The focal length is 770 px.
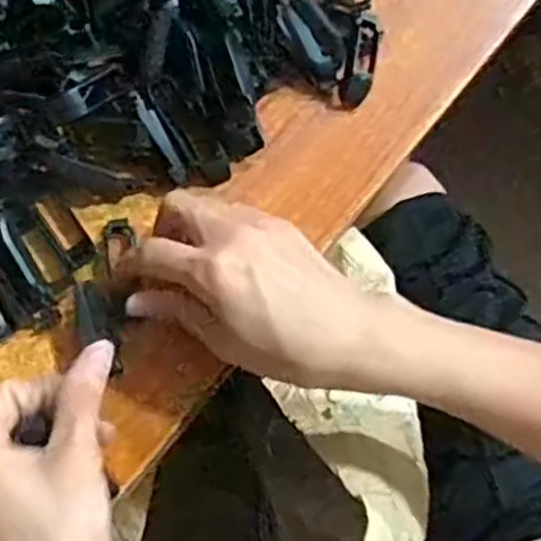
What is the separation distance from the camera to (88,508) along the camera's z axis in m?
0.320

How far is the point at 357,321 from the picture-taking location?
1.180ft

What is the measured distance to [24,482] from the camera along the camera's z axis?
0.313 metres

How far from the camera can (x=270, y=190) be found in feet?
1.417

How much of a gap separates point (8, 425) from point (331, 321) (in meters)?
0.146

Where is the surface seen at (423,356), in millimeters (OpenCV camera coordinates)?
(69, 37, 357)

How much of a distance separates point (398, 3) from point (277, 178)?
138 millimetres

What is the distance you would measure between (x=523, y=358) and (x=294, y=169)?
0.159m

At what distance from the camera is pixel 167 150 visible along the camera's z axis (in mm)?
413

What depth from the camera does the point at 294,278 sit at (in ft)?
1.172

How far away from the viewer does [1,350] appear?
0.407m

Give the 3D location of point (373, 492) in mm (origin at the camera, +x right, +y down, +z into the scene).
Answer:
(51, 109, 402)

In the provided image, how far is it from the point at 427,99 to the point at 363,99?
3.8 centimetres

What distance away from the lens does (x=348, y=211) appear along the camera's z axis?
0.429m

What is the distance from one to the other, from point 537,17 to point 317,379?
2.657ft

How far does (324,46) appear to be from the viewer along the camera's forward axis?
1.416 feet

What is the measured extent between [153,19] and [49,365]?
0.191 m

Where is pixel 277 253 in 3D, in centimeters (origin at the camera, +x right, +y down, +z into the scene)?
(0.3, -0.9, 36.3)
